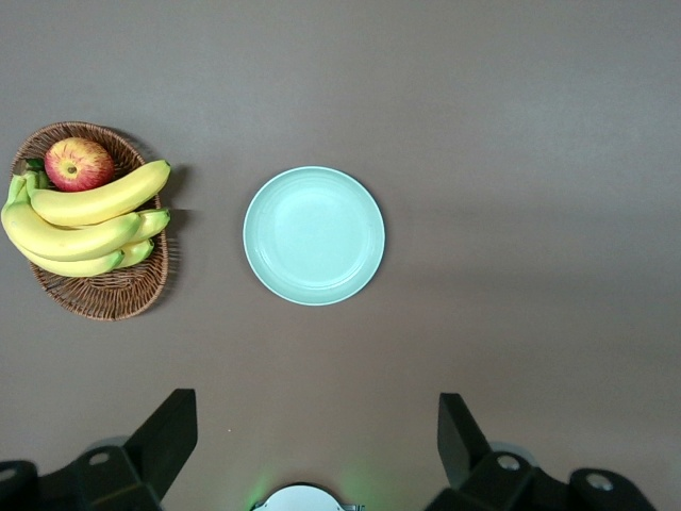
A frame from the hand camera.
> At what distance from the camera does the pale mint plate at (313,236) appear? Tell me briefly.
Maybe 0.599 m.
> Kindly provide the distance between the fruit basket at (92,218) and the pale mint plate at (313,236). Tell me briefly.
My estimate is 0.285 m.
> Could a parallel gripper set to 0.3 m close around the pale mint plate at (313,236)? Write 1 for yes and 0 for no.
1
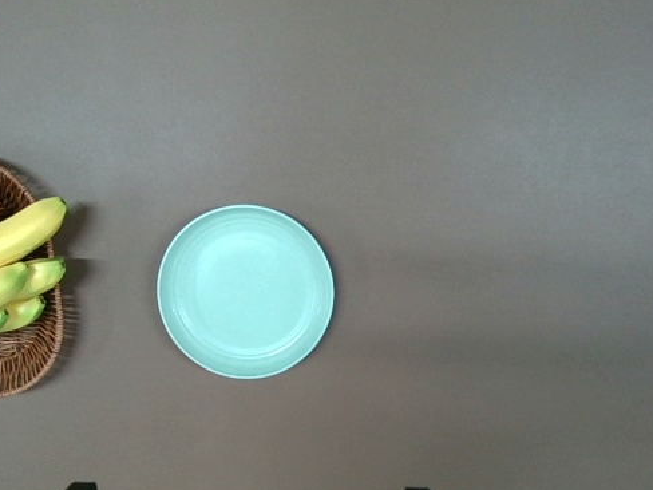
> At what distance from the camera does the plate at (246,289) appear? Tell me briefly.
Maybe 0.602 m.
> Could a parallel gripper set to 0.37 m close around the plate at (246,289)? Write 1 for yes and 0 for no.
1
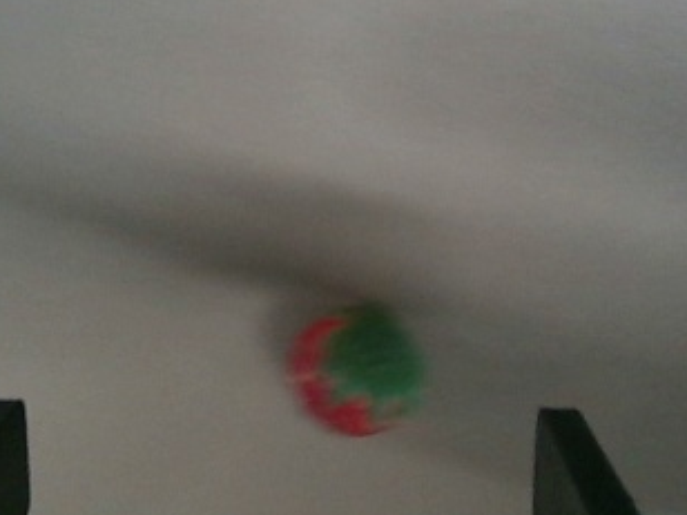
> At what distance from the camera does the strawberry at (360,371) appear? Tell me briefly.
Maybe 0.206 m.
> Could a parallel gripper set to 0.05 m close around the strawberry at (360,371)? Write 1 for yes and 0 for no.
1
